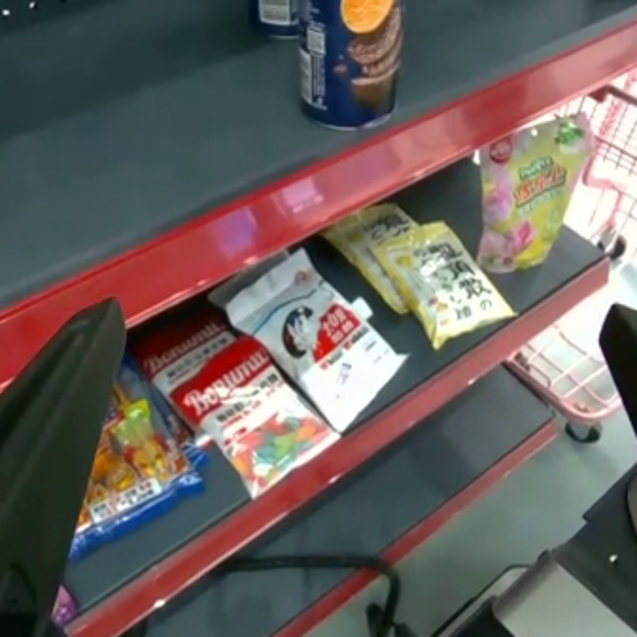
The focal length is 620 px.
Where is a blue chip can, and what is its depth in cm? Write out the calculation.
Pixel: (352, 29)
Endpoints: (301, 65), (399, 65)
Size in pixels = 399 - 301 = 98 px
True size ≈ 6.2 cm
Depth = focal length * true size / size in pixels = 620 * 6.2 / 98 = 39.2 cm
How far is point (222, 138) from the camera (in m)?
0.41
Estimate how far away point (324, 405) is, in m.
0.75
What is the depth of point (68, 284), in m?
0.33
